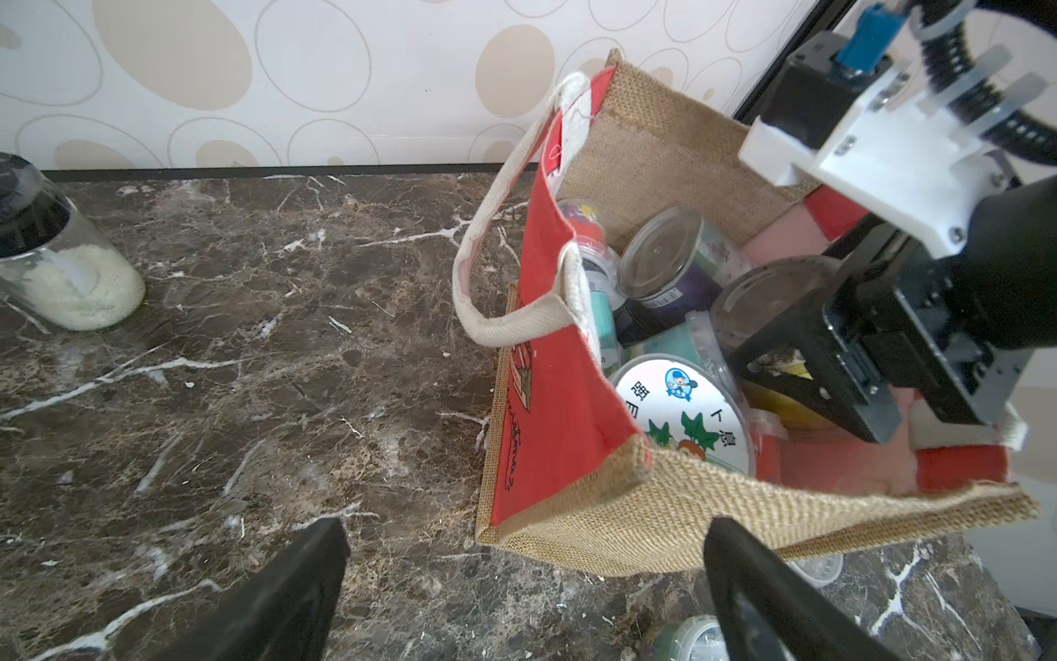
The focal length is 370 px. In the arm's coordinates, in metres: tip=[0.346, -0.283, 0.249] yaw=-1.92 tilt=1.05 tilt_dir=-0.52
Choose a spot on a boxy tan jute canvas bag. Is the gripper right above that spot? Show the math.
Boxy tan jute canvas bag: pixel (647, 175)
Spot straight below the gripper: (440, 565)
Offset right in the picture ≈ 0.116 m
Offset up in the picture ≈ 0.242 m
Picture right, in the arm's axes = (cos(yaw), sin(yaw)) = (cos(-1.92), sin(-1.92)) = (-0.342, -0.940)
Picture up, in the arm's axes = (-sin(yaw), cos(yaw)) = (0.940, -0.342)
Move = offset right · picture right + offset up · picture up = 0.116 · (-0.342, -0.940) + 0.242 · (0.940, -0.342) = (0.188, -0.192) m
Target = tip + move = (0.346, -0.283) + (0.188, -0.192) = (0.534, -0.475) m
Distance to move = √(0.188² + (-0.192)²) = 0.269 m
Lined up (within 0.02 m)? 0.269 ≥ 0.02, so no
